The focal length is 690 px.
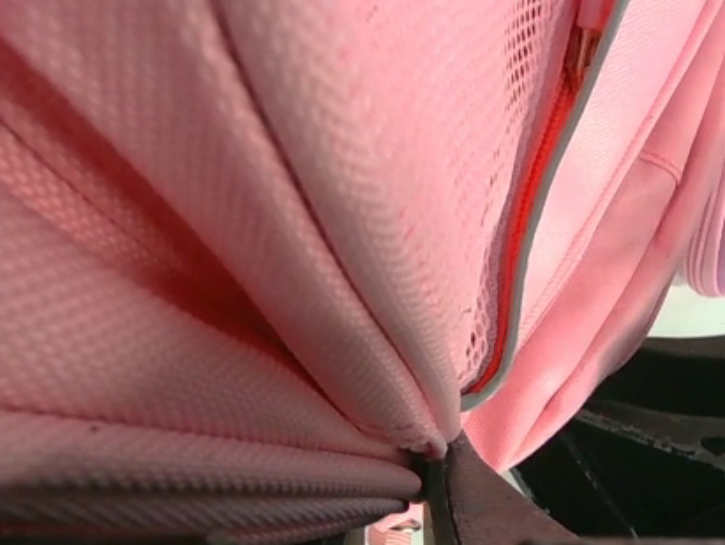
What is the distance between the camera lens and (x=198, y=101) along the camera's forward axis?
0.076 meters

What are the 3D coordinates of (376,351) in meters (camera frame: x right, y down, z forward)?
(0.002, 0.011, 0.099)

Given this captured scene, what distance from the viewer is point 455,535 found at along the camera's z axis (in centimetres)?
7.7

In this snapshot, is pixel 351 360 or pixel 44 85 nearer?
pixel 44 85

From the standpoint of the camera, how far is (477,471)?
99 mm

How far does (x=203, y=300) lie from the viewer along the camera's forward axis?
92 mm

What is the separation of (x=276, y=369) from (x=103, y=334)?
2.4 centimetres

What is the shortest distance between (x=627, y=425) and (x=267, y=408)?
13.6 cm

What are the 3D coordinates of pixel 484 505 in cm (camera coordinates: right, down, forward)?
(1.5, 3.0, 8.7)

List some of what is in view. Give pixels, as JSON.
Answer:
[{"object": "pink cloth", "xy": [191, 219]}]

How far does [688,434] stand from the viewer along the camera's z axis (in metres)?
0.188

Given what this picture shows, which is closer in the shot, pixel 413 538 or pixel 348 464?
pixel 348 464

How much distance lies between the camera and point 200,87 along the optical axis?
7.5 centimetres

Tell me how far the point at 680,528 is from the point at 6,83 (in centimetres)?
19.2

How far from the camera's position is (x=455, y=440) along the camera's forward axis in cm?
11.6

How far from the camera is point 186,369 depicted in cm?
8.6

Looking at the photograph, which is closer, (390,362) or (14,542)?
(14,542)
